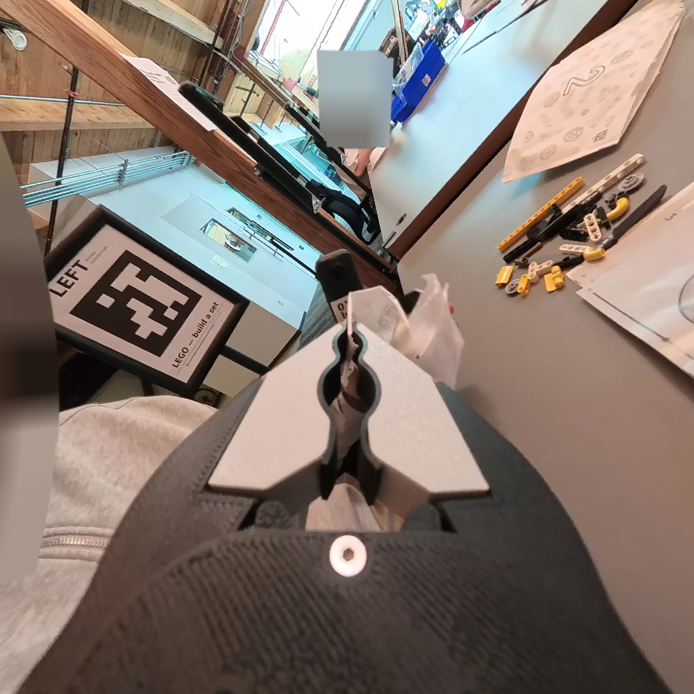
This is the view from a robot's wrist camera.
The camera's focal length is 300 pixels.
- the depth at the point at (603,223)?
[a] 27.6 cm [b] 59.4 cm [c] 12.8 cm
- a
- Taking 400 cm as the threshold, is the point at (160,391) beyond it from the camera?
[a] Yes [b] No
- b
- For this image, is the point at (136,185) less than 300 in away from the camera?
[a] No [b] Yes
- b
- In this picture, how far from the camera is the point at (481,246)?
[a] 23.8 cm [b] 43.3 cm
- b
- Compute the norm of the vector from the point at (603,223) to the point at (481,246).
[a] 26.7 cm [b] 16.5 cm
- b
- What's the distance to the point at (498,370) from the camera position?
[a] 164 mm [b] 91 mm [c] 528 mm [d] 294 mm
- d
